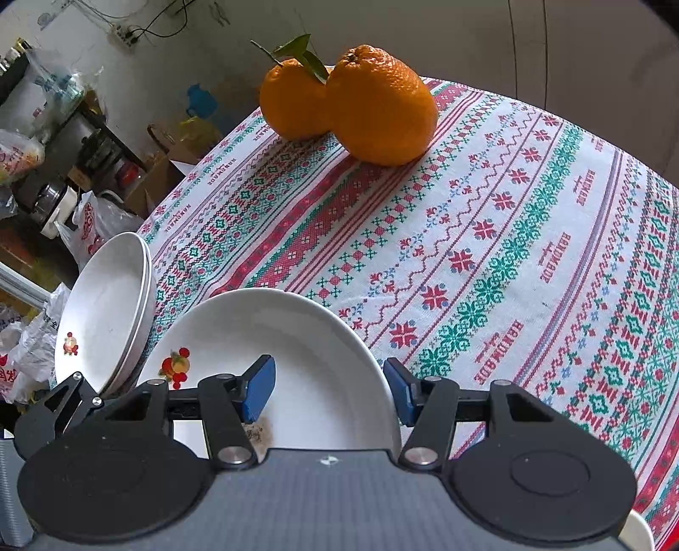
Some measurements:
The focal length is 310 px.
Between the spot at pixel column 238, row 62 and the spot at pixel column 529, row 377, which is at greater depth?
spot at pixel column 238, row 62
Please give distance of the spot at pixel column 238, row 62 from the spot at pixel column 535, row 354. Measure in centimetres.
172.9
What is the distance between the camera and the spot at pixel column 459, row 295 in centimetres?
17.0
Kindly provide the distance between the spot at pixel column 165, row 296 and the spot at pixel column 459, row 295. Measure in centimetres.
24.4
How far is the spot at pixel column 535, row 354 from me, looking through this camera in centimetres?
13.9
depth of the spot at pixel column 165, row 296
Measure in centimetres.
26.4
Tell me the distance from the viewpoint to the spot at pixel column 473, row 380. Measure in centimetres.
14.8
